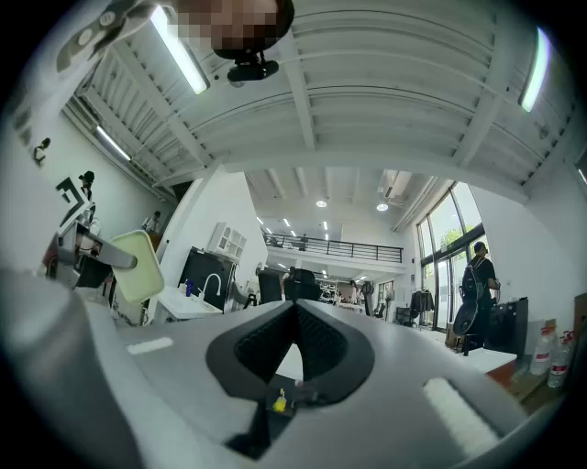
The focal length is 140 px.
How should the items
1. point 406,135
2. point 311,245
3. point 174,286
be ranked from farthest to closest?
point 311,245
point 174,286
point 406,135

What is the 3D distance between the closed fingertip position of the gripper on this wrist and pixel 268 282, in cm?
111.5

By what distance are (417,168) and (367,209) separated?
593.1cm

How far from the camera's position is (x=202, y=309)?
0.956m

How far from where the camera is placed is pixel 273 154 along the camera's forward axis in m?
1.590

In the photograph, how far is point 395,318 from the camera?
4.289 metres

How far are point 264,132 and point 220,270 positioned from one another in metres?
1.810

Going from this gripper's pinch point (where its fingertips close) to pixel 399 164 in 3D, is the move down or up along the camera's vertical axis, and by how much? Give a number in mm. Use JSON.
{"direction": "up", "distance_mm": 787}

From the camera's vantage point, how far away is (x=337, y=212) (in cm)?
693.7

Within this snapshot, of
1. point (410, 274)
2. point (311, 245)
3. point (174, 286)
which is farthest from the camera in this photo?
point (311, 245)

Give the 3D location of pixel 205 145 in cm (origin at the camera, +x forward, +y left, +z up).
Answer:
(179.9, 147.1, 142.1)

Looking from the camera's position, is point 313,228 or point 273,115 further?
point 313,228

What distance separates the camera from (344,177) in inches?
217.20

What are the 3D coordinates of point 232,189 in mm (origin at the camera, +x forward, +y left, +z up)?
(3208, 1595, 1079)

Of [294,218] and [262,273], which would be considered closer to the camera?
[262,273]

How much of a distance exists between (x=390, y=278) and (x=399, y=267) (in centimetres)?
103.8

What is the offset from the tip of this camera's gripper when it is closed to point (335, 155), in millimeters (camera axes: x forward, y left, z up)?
(1264, -435, 895)

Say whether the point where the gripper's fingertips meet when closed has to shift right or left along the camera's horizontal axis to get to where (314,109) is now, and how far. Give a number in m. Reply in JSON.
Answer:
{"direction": "right", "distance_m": 0.194}

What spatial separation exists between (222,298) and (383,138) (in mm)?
2741

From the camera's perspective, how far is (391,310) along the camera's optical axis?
4626mm

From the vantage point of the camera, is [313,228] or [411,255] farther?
[313,228]

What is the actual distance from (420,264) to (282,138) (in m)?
6.215

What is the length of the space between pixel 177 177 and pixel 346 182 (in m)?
5.990

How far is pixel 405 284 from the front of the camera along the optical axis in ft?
15.509

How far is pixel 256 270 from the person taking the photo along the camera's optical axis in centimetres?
467.1

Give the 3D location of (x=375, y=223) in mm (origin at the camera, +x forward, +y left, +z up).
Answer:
(6336, -3964, 403)

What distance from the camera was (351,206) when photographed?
6830 mm
